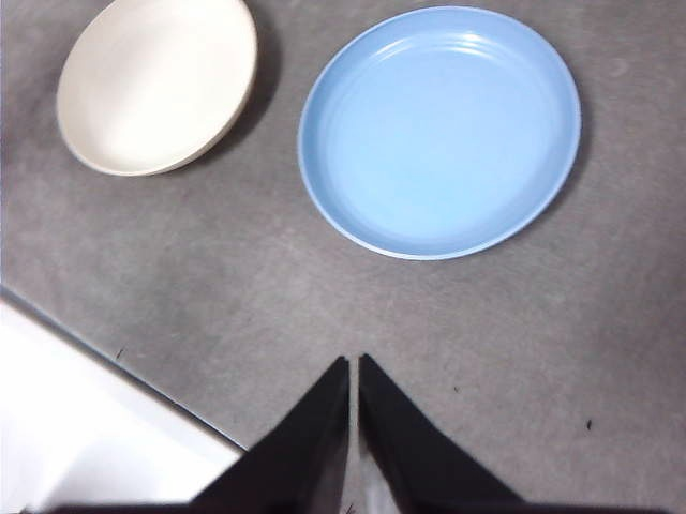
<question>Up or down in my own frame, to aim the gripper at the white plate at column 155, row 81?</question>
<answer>up</answer>
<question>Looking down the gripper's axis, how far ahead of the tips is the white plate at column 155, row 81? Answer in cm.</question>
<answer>37.5</answer>
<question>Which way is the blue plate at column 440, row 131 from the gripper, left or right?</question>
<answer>right</answer>
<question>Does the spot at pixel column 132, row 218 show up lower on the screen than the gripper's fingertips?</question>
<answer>no</answer>
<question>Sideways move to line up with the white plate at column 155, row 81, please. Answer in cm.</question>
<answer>18.2 left</answer>
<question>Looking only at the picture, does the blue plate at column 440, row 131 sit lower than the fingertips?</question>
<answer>no</answer>
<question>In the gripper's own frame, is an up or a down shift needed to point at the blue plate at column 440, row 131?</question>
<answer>up</answer>
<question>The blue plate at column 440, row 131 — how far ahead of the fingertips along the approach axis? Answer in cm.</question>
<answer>27.6</answer>
